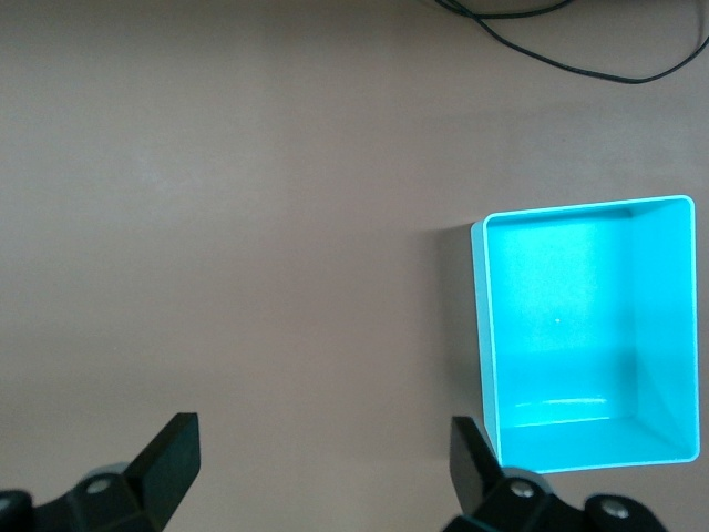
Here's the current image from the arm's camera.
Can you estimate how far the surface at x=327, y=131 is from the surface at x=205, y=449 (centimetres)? Best guess: 48.8 centimetres.
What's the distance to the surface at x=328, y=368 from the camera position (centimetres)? It's roughly 61.0 centimetres from the lens.
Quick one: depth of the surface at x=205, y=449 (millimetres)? About 626 millimetres from the camera.
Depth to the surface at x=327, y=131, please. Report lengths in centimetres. That's 57.7 centimetres.
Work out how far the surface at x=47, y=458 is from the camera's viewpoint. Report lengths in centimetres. Close to 63.1 centimetres.
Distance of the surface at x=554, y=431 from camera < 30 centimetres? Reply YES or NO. NO
